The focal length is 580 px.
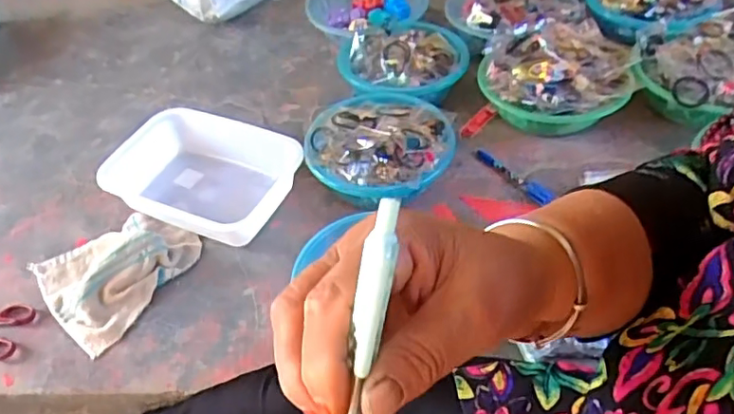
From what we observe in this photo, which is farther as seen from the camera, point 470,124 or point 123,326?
point 470,124

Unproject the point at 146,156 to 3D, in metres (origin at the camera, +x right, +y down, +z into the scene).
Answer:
(-0.378, -0.085, 0.965)

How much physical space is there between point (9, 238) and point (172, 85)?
46.8 cm

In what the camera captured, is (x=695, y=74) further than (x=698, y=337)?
Yes

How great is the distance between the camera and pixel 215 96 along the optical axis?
3.895 feet

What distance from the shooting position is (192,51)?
130.9 cm

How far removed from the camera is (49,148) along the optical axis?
105.8 cm

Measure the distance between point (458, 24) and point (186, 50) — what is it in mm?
602

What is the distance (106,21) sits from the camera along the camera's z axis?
4.562 ft

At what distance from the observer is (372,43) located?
1.072 metres

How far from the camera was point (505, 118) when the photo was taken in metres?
1.017

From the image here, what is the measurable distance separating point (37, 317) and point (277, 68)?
2.300ft

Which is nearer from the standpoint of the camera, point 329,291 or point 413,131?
point 329,291

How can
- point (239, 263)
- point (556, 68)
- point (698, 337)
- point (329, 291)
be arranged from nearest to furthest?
point (329, 291) → point (698, 337) → point (239, 263) → point (556, 68)

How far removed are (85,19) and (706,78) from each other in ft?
4.218

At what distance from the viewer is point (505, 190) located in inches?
37.21

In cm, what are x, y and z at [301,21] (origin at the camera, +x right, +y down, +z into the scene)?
(-15.7, -41.7, 135.2)

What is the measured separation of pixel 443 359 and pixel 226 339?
2.012 ft

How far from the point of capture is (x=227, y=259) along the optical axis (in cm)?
85.7

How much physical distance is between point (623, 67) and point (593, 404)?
837mm

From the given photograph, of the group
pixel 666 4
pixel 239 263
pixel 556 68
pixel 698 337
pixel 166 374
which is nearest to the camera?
pixel 698 337

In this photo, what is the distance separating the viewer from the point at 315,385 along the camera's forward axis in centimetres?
18.4

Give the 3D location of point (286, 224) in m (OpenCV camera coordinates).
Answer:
(-0.128, 0.029, 0.892)
